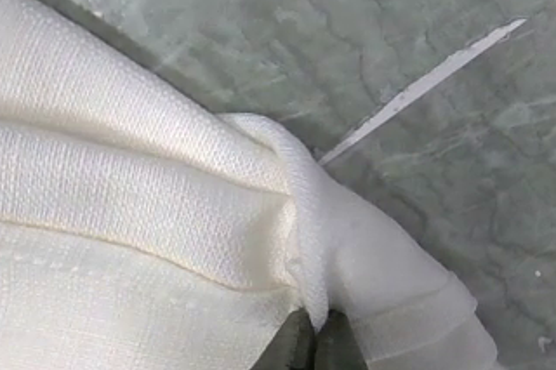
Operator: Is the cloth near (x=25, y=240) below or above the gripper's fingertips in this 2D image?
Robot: above
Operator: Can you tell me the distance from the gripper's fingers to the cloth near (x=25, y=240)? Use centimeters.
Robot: 6.4 centimeters
